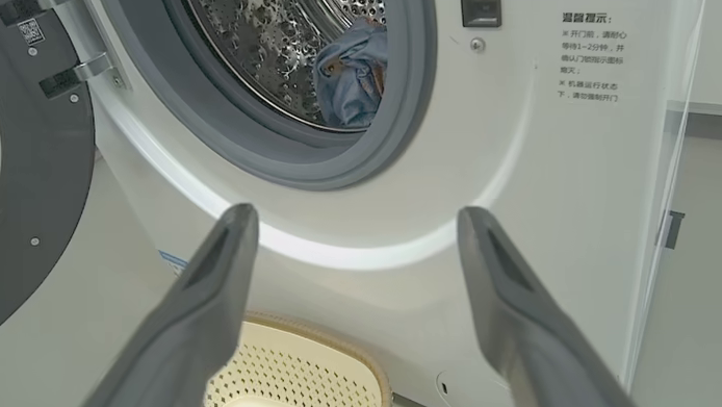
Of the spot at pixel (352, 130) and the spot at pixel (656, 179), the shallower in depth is the spot at pixel (656, 179).
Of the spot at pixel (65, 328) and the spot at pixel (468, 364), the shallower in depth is the spot at pixel (468, 364).
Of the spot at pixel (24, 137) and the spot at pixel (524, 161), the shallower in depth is the spot at pixel (524, 161).
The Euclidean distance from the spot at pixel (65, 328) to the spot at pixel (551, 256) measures 30.4 in.
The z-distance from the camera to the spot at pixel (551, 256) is 13.2 in.
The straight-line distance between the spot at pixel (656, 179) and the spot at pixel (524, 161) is 2.6 in.
